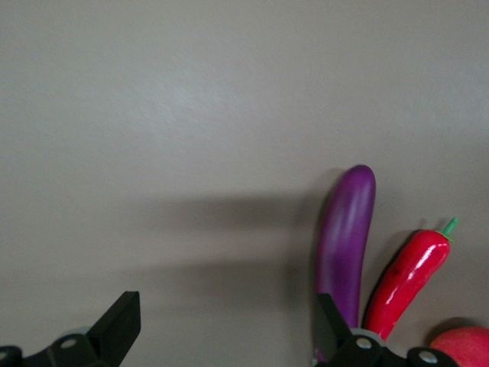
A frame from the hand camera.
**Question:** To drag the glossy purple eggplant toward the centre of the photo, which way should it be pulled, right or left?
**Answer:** left

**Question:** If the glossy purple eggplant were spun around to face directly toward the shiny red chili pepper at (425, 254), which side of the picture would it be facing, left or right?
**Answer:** right

